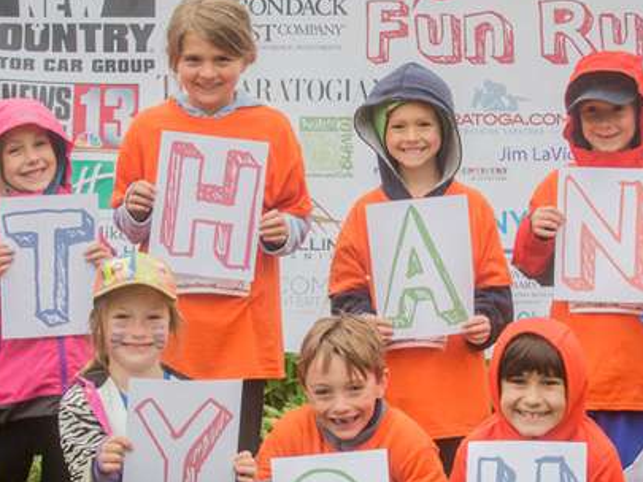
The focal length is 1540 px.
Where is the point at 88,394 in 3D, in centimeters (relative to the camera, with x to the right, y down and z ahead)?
(-70, 46, 463)

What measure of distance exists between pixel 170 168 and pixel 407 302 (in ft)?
2.98

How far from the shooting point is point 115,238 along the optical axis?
7.22m

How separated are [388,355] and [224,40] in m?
1.17

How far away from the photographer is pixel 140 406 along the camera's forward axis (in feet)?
14.9

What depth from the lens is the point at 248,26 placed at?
17.0 feet

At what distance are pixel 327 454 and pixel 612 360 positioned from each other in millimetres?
1165

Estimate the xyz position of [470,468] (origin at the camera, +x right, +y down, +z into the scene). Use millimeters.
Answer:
(436, 665, 4472)

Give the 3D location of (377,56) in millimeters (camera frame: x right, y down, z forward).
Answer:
(259, -861, 7184)

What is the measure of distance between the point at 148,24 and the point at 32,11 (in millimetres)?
539

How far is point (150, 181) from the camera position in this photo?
5189 millimetres

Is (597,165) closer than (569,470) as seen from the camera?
No

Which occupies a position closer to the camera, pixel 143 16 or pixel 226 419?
pixel 226 419

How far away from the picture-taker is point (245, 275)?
5.17 meters

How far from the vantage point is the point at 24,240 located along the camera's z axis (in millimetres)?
5099

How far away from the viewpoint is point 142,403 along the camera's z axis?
14.9 feet

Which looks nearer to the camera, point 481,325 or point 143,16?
point 481,325

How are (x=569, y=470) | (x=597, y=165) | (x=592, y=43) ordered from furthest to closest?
(x=592, y=43)
(x=597, y=165)
(x=569, y=470)

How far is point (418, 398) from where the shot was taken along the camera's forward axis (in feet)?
16.6

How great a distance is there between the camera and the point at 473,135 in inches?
281

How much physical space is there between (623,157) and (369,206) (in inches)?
35.5

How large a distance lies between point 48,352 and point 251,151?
957mm

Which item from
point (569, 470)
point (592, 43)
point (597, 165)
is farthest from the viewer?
point (592, 43)
